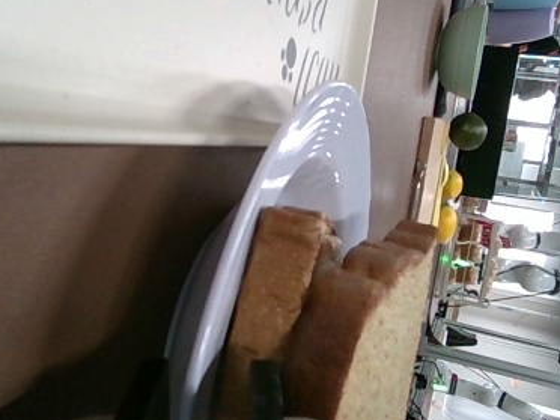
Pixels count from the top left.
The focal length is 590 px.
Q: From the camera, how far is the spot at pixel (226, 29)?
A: 18.8 centimeters
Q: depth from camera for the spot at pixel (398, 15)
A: 49.0 centimeters
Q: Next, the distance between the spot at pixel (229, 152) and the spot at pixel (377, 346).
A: 8.3 centimeters
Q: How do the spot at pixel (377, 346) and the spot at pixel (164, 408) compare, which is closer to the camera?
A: the spot at pixel (164, 408)
